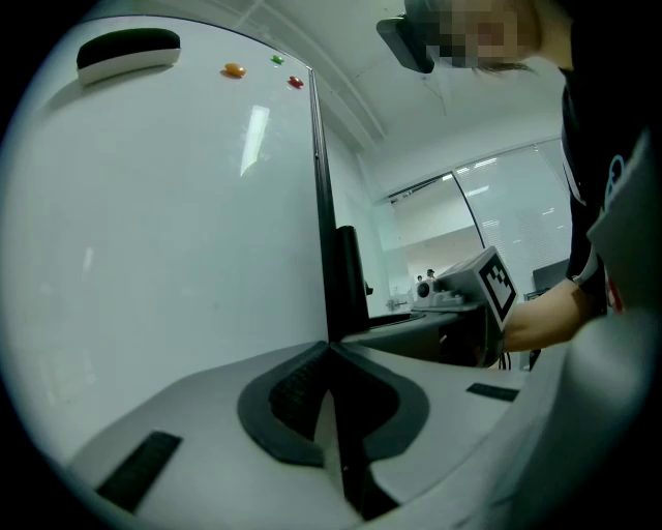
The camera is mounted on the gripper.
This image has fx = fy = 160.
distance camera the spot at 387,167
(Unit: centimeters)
197 cm
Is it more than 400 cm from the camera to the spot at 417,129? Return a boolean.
false
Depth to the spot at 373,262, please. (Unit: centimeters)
167 cm
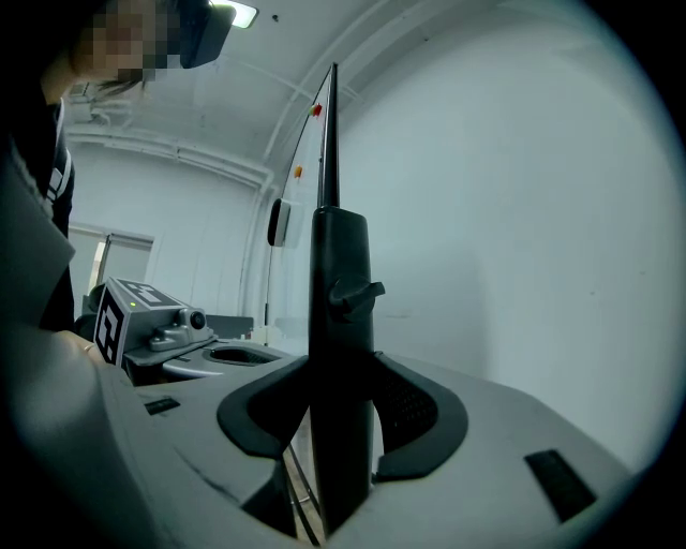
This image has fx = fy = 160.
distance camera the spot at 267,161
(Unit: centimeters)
171 cm
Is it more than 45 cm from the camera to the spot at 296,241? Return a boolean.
true
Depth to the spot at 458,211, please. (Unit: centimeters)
52 cm
